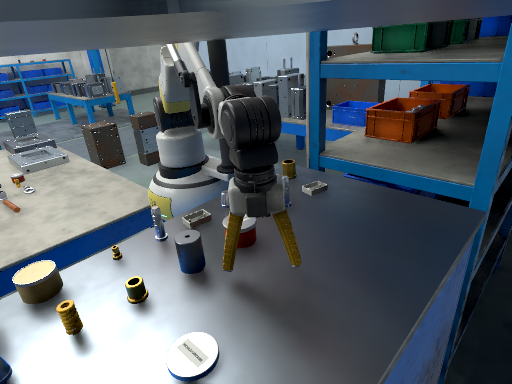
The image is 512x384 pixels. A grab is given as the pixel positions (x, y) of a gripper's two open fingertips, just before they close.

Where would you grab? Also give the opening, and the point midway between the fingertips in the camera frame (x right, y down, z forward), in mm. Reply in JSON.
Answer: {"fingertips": [[108, 259], [127, 252]], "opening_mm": 38, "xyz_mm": [-291, 134, 686]}

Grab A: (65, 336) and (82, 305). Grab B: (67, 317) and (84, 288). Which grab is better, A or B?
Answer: A

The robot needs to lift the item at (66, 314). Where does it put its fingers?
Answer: [[54, 328], [86, 312]]

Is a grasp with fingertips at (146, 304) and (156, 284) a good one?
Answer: No

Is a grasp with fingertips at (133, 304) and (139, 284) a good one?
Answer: Yes

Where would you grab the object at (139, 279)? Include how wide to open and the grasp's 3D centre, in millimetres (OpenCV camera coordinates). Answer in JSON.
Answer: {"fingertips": [[141, 304], [148, 283]], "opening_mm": 52, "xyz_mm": [-195, 178, 573]}

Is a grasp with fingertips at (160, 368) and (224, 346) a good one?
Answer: Yes

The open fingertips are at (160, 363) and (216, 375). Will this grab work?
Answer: Yes

